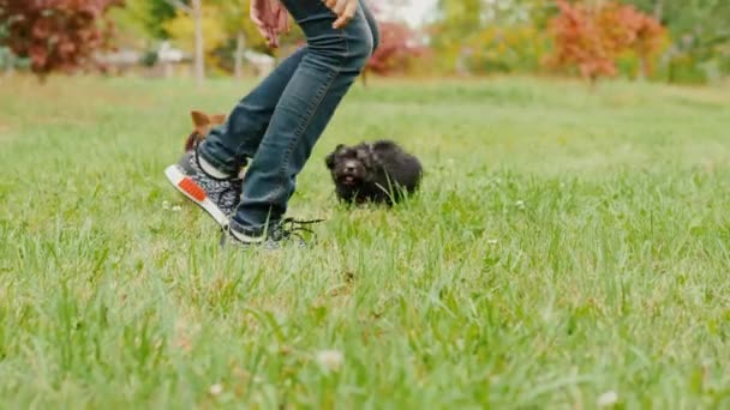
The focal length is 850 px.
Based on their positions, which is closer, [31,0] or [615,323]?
[615,323]

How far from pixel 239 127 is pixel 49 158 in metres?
3.57

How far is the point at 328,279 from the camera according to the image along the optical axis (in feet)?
8.36

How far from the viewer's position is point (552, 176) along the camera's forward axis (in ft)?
19.5

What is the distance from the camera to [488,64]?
1485 inches

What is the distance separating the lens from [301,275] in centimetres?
254

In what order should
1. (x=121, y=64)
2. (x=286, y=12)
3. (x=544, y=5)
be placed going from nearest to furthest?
(x=286, y=12)
(x=544, y=5)
(x=121, y=64)

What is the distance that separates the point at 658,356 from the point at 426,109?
15.8m

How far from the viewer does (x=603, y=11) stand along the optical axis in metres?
26.3

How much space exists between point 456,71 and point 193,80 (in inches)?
450

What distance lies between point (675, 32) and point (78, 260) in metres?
35.1

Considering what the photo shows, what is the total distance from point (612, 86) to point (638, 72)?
11.6m

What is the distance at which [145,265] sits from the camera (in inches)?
102

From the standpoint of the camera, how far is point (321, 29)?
3059mm

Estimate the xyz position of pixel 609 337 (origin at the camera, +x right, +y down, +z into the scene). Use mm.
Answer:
(561, 304, 1944)

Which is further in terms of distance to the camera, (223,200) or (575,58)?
(575,58)

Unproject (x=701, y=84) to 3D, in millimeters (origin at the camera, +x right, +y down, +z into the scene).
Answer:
(14317, -5130, 36031)

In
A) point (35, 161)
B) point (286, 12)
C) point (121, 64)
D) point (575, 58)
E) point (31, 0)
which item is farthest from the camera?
point (121, 64)

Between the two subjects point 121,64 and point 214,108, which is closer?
point 214,108

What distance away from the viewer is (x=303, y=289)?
2.38 metres

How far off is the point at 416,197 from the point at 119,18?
38.8 meters

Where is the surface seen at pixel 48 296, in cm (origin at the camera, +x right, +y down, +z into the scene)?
(-83, 24, 221)

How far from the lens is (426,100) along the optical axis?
72.9ft
